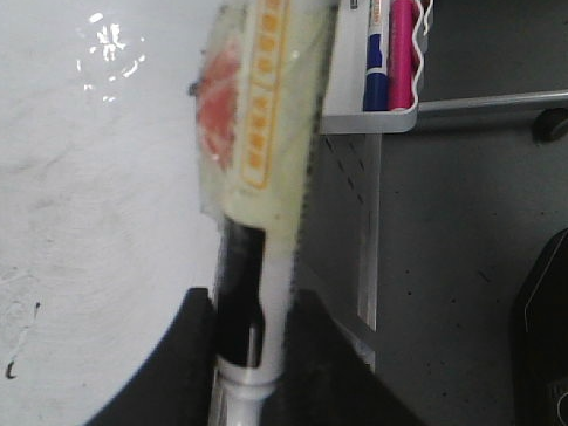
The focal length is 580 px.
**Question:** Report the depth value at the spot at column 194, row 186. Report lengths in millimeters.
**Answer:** The camera is 214 millimeters from the spot at column 194, row 186.

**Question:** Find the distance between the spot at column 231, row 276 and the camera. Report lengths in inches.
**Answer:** The spot at column 231, row 276 sits about 4 inches away.

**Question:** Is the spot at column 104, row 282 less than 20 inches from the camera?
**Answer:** yes

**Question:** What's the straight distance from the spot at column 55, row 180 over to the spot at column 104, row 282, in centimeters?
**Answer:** ~4 centimeters

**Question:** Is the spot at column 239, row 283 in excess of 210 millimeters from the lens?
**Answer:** no

